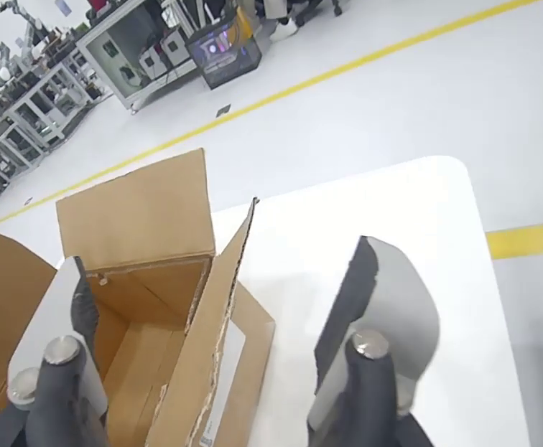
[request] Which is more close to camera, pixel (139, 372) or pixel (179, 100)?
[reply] Pixel (139, 372).
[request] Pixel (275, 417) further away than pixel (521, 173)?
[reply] No.
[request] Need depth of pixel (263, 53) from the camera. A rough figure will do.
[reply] 10 ft.
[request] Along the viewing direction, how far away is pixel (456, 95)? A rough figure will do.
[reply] 5 ft.
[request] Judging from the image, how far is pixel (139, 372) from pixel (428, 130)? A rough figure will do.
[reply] 5 ft.
